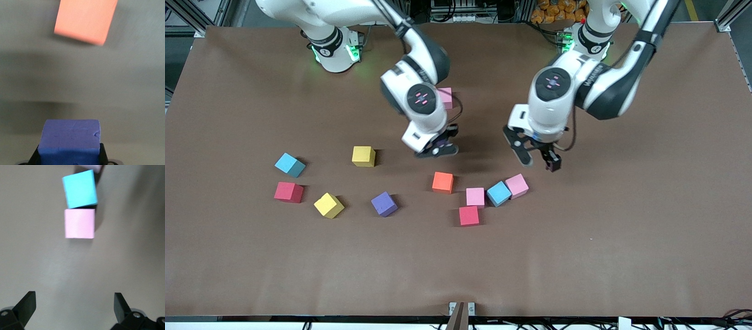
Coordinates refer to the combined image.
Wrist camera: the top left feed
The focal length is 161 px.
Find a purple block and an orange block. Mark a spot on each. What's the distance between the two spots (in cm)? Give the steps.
Purple block: pixel (69, 151), depth ≈ 13.6 cm
Orange block: pixel (87, 17), depth ≈ 17.9 cm
Offset across the image ≈ 13.6 cm
Depth offset = 17.9 - 13.6 = 4.3 cm
Total distance = sqrt(offset across the image^2 + depth offset^2) = sqrt(13.6^2 + 4.3^2) = 14.3 cm
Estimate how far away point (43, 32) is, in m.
0.243
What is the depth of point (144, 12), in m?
0.231
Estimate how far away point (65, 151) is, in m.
0.136
